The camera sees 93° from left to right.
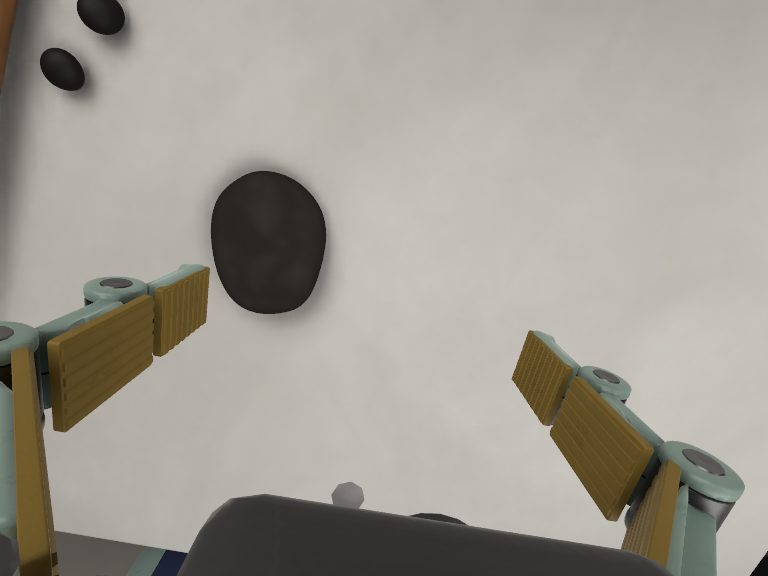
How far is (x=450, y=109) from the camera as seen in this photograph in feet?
1.43

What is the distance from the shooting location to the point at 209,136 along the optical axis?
0.44 meters

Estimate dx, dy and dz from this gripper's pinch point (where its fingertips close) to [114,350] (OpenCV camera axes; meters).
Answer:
(-0.087, 0.001, -0.075)

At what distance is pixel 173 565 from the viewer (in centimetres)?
71.5

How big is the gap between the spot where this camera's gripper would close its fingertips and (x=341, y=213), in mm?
294

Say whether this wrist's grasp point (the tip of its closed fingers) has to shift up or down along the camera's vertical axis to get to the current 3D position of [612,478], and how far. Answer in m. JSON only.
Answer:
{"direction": "down", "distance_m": 0.046}

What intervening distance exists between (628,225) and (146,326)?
1.771 feet

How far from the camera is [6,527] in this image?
5.9 cm

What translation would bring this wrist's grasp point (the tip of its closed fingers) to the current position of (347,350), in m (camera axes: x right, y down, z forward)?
(-0.044, 0.069, 0.322)

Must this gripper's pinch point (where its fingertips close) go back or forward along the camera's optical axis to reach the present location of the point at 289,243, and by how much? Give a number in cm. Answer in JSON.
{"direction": "forward", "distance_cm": 23.2}

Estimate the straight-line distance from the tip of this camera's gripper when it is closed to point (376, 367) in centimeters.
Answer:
34.4

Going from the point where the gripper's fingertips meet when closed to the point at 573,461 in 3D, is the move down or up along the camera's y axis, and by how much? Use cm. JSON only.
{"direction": "down", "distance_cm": 5.0}

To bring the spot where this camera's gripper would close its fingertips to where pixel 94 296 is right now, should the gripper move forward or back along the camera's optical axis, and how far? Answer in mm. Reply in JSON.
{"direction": "back", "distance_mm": 65}

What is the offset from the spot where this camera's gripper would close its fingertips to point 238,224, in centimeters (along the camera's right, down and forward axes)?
(-16.1, -9.5, 22.0)

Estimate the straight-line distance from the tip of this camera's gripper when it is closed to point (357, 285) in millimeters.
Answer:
296

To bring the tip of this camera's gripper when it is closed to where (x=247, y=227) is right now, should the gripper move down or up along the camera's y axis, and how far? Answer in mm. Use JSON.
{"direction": "up", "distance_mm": 91}

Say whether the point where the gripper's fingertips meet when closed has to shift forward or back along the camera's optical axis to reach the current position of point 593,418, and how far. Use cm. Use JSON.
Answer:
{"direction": "back", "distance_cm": 6.3}

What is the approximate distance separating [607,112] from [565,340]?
0.982ft

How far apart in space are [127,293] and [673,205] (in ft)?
1.92

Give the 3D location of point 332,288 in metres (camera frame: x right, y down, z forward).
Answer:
(-0.071, 0.001, 0.499)
